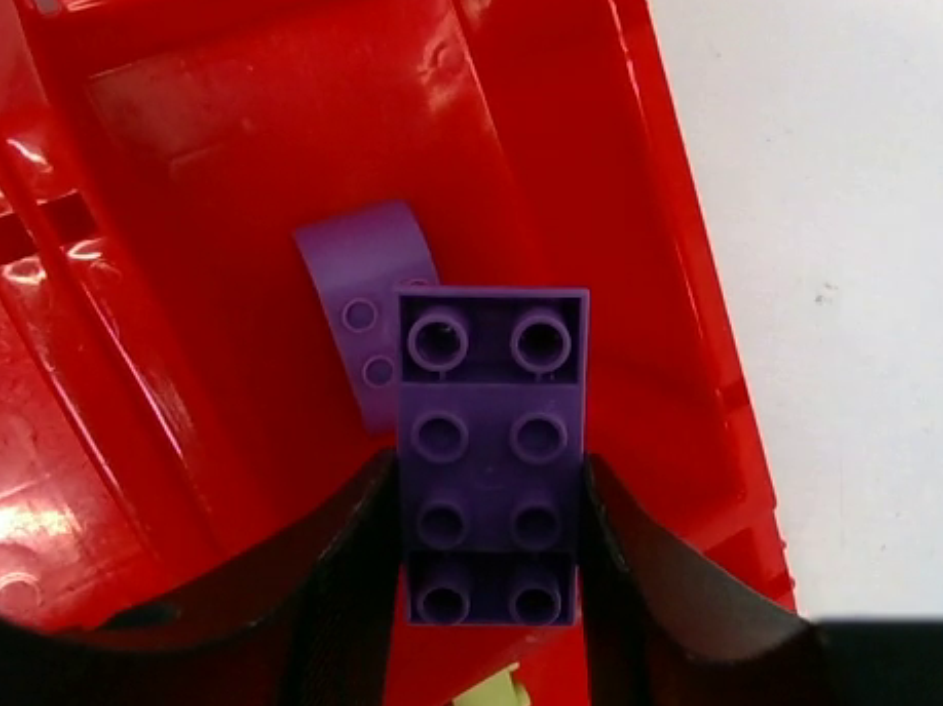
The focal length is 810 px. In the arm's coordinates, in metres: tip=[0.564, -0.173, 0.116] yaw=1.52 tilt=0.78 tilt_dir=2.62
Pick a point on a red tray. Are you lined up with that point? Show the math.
Red tray: pixel (136, 91)
Spot straight below the gripper: (491, 463)
Error right in the picture ≈ -0.057 m
Error up in the picture ≈ 0.073 m
Picture right, in the arm's axes = (cos(yaw), sin(yaw)) = (cos(1.52), sin(1.52)) = (0.051, 0.999)
Picture up, in the arm's axes = (-sin(yaw), cos(yaw)) = (-0.999, 0.051)
Move = error right × picture right + error up × picture up = -0.057 × (0.051, 0.999) + 0.073 × (-0.999, 0.051) = (-0.076, -0.053) m
New position = tip + move = (0.564, -0.173) + (-0.076, -0.053) = (0.488, -0.226) m
Distance to move = √((-0.076)² + (-0.053)²) = 0.093 m
Lined up (within 0.02 m)? 0.093 ≥ 0.02, so no
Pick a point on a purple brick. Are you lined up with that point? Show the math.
Purple brick: pixel (492, 399)
Spot straight below the gripper: (491, 463)
Error right in the picture ≈ -0.007 m
Error up in the picture ≈ 0.018 m
Picture right, in the arm's axes = (cos(yaw), sin(yaw)) = (cos(1.52), sin(1.52)) = (0.051, 0.999)
Picture up, in the arm's axes = (-sin(yaw), cos(yaw)) = (-0.999, 0.051)
Move = error right × picture right + error up × picture up = -0.007 × (0.051, 0.999) + 0.018 × (-0.999, 0.051) = (-0.018, -0.006) m
New position = tip + move = (0.564, -0.173) + (-0.018, -0.006) = (0.546, -0.179) m
Distance to move = √((-0.018)² + (-0.006)²) = 0.019 m
Lined up (within 0.02 m)? 0.019 < 0.02, so yes
